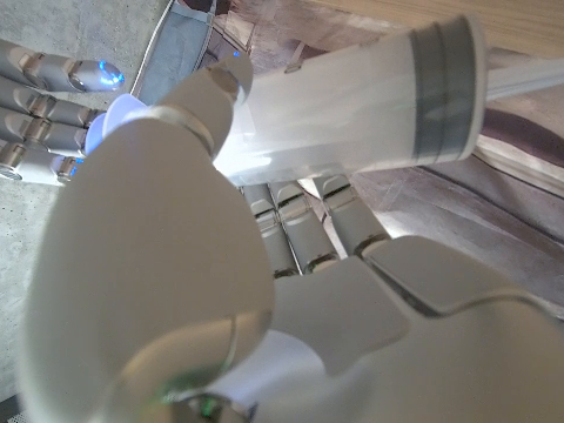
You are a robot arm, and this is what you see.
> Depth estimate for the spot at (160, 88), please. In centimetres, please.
75.8 cm
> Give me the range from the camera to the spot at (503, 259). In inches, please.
16.3 in
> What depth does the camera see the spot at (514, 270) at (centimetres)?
41.1 cm
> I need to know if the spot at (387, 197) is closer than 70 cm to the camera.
yes
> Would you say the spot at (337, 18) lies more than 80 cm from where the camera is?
no
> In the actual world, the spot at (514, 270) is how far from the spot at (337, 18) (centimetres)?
50.1 cm
